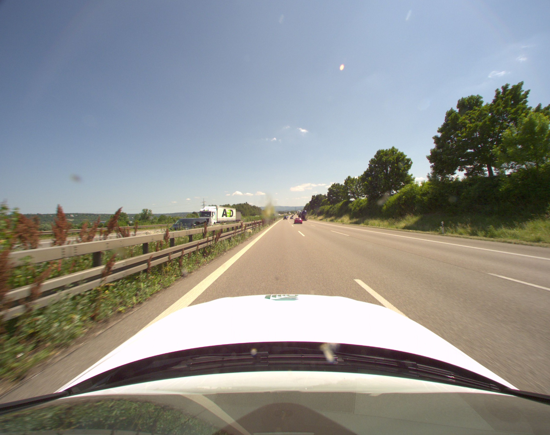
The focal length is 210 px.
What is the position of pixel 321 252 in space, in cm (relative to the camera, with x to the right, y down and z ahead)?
(184, 156, 887)

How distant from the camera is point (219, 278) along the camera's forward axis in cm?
525

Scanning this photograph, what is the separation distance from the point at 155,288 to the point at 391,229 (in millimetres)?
25168

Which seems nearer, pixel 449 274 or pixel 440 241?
pixel 449 274

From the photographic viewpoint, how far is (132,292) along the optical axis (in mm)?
3737

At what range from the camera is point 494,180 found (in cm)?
2109

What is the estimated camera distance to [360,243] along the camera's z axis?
12.2 m

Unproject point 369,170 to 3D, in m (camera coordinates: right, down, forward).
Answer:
(19.49, -9.60, 44.16)

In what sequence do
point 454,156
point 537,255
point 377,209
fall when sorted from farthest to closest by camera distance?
point 377,209 > point 454,156 > point 537,255

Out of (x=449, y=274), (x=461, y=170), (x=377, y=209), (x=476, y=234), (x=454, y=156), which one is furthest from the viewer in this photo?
(x=377, y=209)

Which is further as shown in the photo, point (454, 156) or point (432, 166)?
point (432, 166)

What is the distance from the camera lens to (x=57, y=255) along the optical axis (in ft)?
9.83

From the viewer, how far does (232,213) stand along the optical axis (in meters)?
49.1

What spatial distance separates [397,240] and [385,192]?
102 ft

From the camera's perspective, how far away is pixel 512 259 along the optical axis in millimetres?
7095

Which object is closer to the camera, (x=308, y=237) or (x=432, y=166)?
(x=308, y=237)

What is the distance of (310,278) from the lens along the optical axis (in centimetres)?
520

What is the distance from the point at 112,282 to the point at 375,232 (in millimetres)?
21304

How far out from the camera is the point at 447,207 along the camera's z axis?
955 inches

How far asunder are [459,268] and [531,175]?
714 inches

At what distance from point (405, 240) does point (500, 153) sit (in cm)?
1249

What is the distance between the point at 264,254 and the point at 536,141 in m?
22.8

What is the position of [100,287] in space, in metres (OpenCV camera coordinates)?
(-2.75, 1.08, 3.18)
